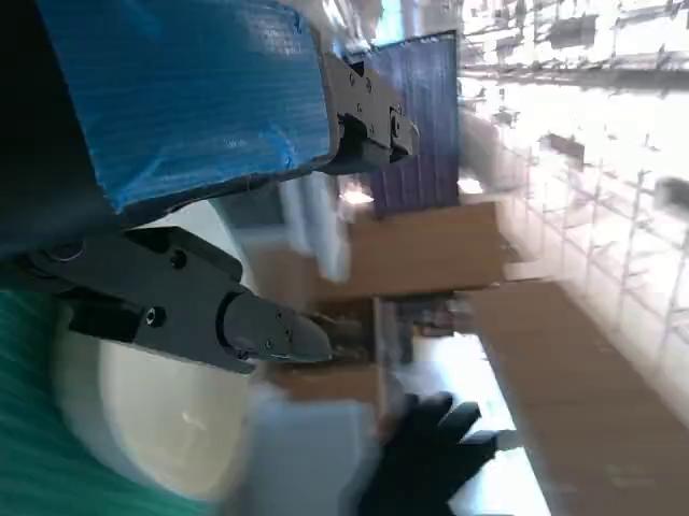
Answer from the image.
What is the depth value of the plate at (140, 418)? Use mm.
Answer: 345 millimetres.
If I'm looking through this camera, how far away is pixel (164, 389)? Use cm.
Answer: 38.6 centimetres.
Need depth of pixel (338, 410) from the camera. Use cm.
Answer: 117.9 centimetres.
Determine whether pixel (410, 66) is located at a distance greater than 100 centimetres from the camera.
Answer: Yes.
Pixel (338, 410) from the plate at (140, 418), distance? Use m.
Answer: 0.895 metres.
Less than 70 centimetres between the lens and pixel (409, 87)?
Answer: No.
